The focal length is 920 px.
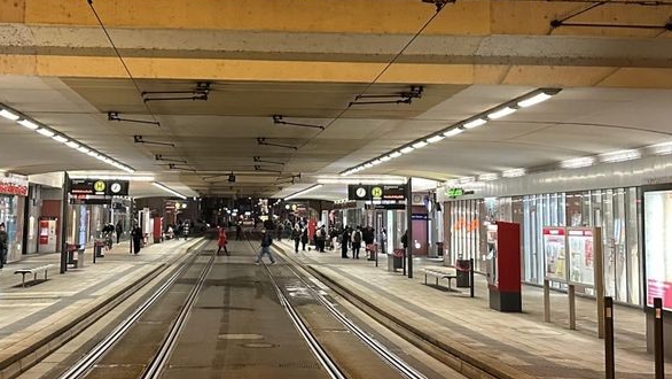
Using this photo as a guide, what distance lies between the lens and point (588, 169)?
25.5m

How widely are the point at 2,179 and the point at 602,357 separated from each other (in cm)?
2670

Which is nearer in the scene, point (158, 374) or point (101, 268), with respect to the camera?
point (158, 374)

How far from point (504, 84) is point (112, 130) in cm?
1187

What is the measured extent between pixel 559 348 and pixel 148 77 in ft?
24.7

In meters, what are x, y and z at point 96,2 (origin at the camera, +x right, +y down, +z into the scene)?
(-3.17, -2.47, 11.88)

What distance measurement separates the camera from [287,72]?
1379 cm

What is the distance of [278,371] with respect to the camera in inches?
502

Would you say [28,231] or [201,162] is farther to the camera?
[28,231]

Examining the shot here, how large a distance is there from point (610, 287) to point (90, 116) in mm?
13930

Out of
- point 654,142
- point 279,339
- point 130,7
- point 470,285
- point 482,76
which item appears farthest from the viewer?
point 470,285

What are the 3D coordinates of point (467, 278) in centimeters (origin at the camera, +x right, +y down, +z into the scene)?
(362, 244, 2617)

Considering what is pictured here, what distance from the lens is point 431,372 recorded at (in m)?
13.2

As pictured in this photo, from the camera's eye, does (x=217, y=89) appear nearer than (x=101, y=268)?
Yes

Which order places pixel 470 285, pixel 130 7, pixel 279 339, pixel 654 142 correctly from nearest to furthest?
pixel 130 7 < pixel 279 339 < pixel 654 142 < pixel 470 285

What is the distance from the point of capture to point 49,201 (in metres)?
47.0

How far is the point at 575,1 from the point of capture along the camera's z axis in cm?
1241

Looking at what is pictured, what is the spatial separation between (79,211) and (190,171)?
666 inches

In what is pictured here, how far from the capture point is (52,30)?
12.6 metres

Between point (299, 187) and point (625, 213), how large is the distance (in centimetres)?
3280

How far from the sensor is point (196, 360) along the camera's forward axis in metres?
13.8

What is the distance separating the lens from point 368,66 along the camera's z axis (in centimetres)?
1378

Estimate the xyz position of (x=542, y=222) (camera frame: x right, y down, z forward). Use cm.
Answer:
(656, 101, 3000)
